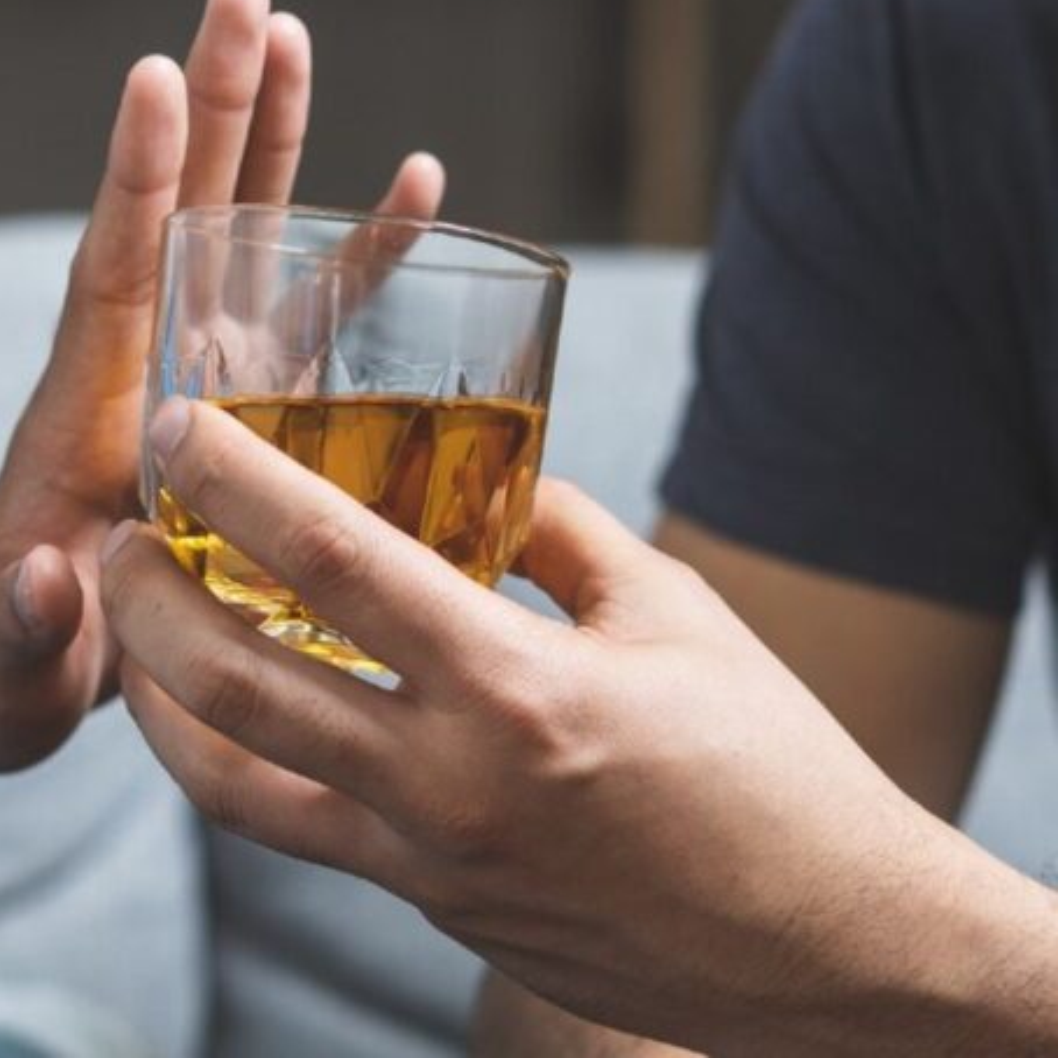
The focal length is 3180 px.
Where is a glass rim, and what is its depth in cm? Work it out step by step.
Position in the image: (392, 222)
Opposite edges: (173, 213), (569, 269)
Apparent size = √((569 - 173)² + (269 - 213)²) = 400 px
Actual size ≈ 8.1 cm
Depth = focal length × actual size / apparent size = 3180 × 8.1 / 400 = 64.4 cm
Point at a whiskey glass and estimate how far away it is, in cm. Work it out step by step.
Position in the image: (362, 383)
Opposite edges: (161, 271), (534, 481)
Apparent size = √((534 - 161)² + (481 - 271)²) = 428 px
Actual size ≈ 8.5 cm
Depth = focal length × actual size / apparent size = 3180 × 8.5 / 428 = 63.2 cm
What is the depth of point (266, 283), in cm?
63.3
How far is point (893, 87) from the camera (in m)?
0.936
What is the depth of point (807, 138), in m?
0.961
